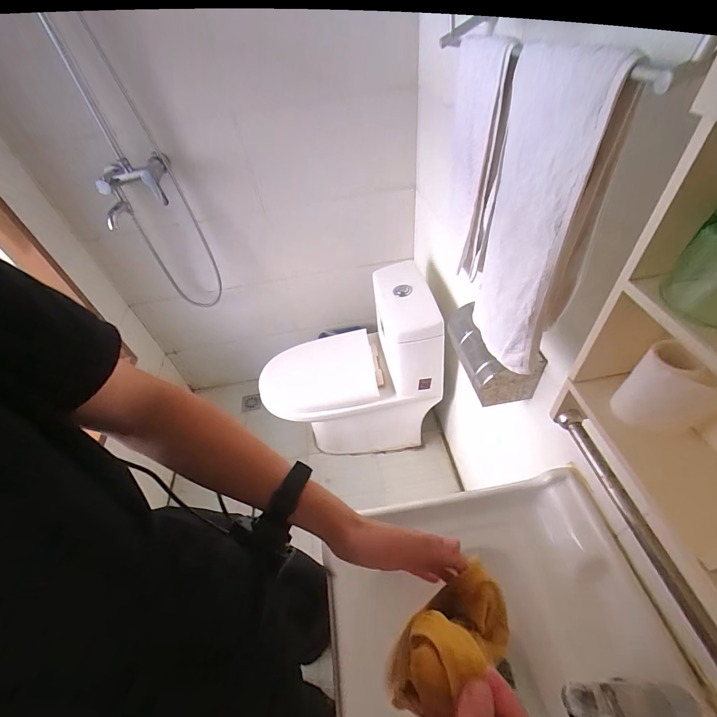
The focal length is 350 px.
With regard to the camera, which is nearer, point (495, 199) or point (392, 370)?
point (495, 199)

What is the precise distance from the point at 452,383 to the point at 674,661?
97.8 cm

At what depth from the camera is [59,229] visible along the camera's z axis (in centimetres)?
124.4

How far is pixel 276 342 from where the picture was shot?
1.711 meters

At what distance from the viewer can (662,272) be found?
318 millimetres

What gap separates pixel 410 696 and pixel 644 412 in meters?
0.390

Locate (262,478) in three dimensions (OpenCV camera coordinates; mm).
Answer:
(-104, 130, 383)

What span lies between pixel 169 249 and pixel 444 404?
121.0 centimetres

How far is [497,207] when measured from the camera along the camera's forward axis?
20.52 inches

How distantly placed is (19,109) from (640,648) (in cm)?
185.0

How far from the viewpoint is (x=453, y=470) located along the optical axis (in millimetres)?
1520

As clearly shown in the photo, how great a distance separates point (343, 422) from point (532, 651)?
929 millimetres

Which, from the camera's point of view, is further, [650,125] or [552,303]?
[552,303]

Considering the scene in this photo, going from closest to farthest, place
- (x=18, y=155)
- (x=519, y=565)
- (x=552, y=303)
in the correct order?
(x=552, y=303), (x=519, y=565), (x=18, y=155)

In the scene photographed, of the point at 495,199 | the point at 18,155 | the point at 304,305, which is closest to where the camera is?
the point at 495,199

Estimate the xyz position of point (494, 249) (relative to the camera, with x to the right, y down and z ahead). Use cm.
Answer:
(20.9, -16.6, 54.3)

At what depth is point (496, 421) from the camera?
1.408m

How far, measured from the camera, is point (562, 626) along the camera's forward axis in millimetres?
565

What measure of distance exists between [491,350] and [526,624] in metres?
0.457

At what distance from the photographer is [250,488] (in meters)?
0.382

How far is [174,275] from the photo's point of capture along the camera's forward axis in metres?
1.398

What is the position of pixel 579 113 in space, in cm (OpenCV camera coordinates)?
(20.0, -22.2, 32.1)

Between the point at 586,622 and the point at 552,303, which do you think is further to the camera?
the point at 586,622
